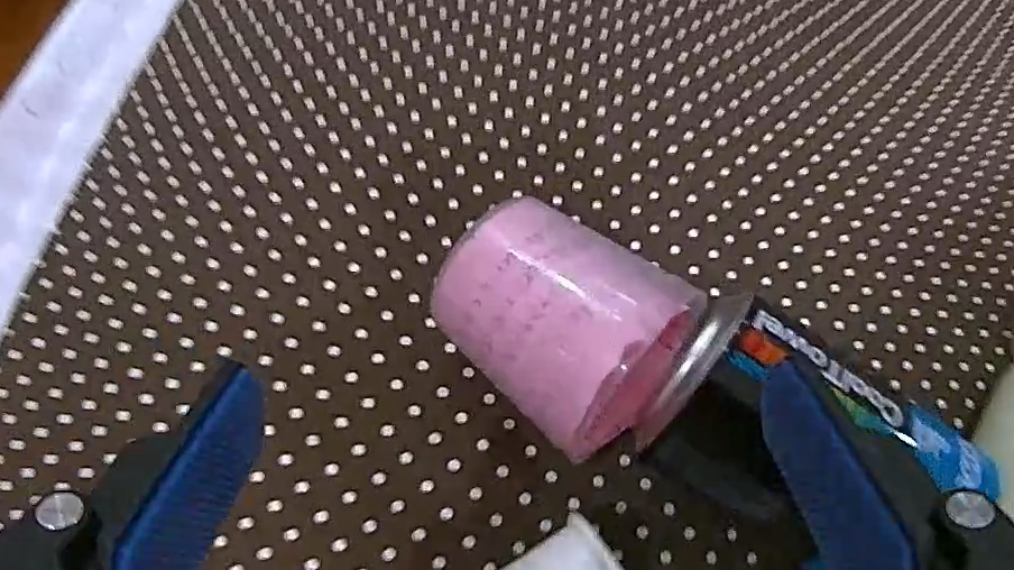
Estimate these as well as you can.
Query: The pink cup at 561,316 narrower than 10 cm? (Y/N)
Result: Y
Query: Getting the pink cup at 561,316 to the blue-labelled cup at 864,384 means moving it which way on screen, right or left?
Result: right
